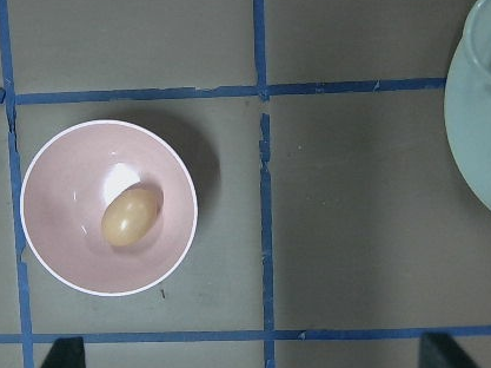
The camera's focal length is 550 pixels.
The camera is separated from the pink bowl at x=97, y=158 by 50 cm.
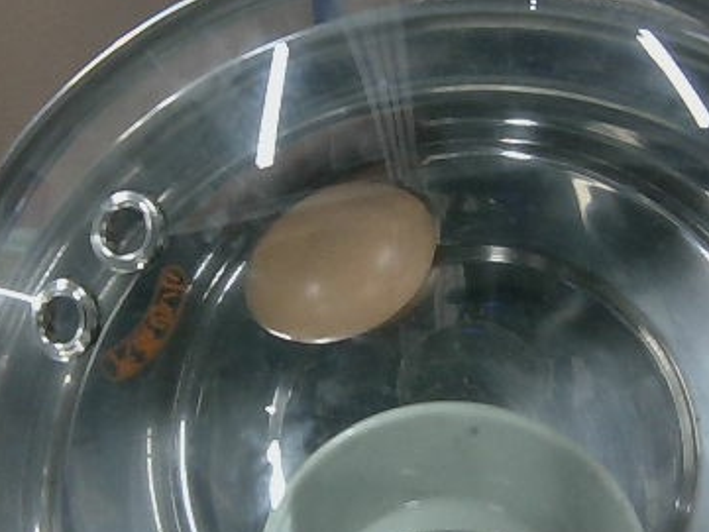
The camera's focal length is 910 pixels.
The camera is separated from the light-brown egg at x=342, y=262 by 24 cm.
